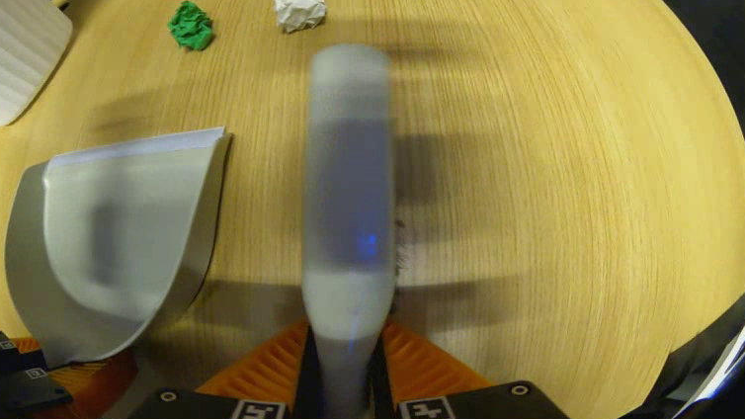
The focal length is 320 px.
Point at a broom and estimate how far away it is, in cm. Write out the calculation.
Position in the image: (348, 183)
Endpoints: (302, 282), (395, 282)
Apparent size = 395 - 302 = 93 px
Actual size: about 3.5 cm
Depth = focal length * actual size / apparent size = 320 * 3.5 / 93 = 12.0 cm
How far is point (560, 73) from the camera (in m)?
0.177
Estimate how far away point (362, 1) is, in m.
0.212
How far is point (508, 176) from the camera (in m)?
0.165
